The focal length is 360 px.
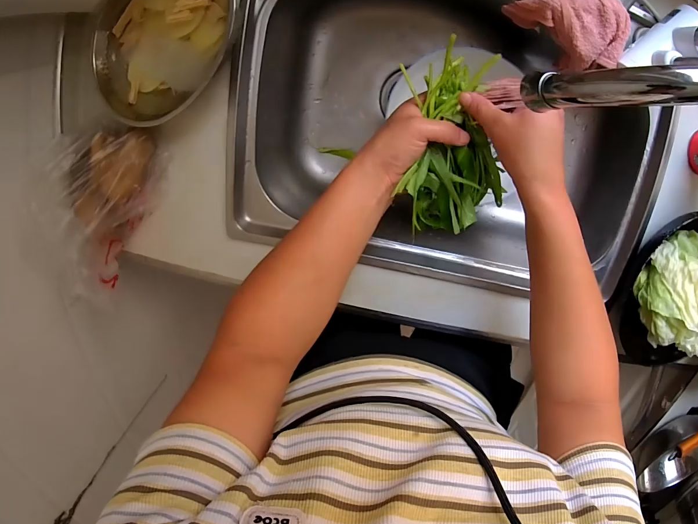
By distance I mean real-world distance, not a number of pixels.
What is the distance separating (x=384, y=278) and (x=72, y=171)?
47.8 cm

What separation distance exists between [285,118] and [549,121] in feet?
1.316

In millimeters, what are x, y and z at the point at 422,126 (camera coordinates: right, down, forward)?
(63, -119, 292)

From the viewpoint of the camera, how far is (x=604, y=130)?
16.98 inches

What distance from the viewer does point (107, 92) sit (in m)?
0.368

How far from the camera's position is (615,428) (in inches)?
9.11

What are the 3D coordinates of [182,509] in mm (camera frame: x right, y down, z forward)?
(-97, 137, 149)

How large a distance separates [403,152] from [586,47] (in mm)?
220

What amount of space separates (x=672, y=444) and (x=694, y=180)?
541 millimetres

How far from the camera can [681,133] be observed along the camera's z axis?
11.43 inches

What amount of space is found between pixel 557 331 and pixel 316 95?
492mm

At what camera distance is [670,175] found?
0.316 metres

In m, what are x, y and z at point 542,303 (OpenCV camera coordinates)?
(0.171, 0.035, 0.280)

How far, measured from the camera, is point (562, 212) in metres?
0.250

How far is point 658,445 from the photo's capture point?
0.459m

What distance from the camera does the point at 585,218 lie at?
1.539 feet

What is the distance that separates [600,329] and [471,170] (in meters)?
0.198

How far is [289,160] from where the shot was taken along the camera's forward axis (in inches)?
21.73
